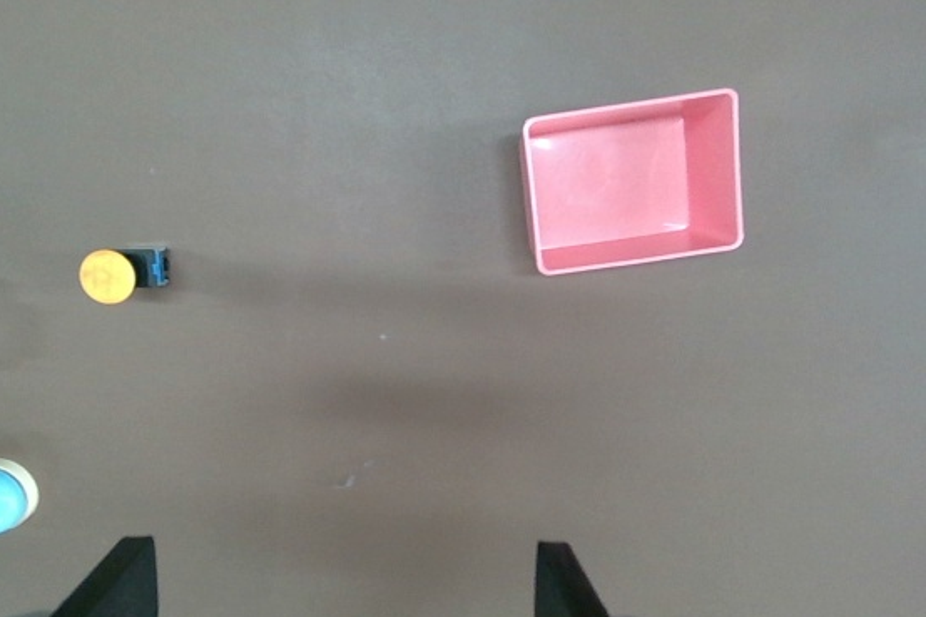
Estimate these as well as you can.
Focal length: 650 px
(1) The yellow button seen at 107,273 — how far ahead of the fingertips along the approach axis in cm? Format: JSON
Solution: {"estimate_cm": 30.5}
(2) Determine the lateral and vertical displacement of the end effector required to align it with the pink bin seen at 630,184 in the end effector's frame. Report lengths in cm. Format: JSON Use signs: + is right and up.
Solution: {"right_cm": 20.1, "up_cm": 12.7}
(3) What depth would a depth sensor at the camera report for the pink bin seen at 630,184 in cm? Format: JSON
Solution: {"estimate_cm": 51.2}
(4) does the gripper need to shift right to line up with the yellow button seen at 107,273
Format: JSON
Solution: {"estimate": false}
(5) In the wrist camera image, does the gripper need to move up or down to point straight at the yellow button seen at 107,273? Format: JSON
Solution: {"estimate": "up"}
